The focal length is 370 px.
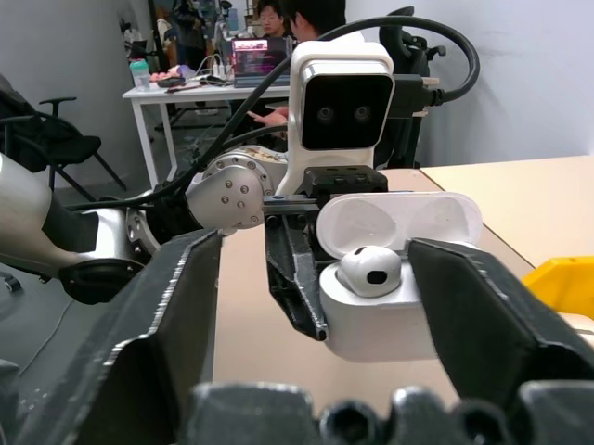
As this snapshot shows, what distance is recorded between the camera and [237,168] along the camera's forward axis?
0.824 feet

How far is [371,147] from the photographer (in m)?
0.189

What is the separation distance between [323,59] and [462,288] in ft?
0.417

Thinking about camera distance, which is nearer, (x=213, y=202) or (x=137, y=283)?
(x=137, y=283)

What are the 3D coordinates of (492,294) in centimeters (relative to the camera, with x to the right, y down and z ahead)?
(3.6, 1.3, 6.6)

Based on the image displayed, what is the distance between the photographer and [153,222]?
27.8cm

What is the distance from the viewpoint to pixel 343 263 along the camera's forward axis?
111 millimetres

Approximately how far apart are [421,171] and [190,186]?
0.568 m

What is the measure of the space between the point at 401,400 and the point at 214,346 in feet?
1.022

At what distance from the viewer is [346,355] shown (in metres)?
0.115

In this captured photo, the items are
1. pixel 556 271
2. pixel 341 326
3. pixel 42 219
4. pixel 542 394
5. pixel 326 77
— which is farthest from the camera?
pixel 556 271

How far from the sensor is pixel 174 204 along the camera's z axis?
10.62 inches

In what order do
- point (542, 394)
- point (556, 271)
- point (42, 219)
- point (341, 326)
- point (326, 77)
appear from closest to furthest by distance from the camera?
1. point (542, 394)
2. point (341, 326)
3. point (326, 77)
4. point (42, 219)
5. point (556, 271)

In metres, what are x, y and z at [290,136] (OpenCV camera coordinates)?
(-0.001, -0.044, 0.189)

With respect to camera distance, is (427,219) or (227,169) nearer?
(427,219)

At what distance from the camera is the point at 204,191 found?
0.849 feet

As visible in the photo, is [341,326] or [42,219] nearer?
[341,326]

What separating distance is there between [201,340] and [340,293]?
47mm

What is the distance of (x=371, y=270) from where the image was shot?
105 millimetres

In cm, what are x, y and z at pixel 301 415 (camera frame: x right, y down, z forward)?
(0.1, 2.6, 4.8)

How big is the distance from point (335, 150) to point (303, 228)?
4.9 centimetres

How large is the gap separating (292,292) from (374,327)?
3.2 cm

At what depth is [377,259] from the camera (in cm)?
10.6
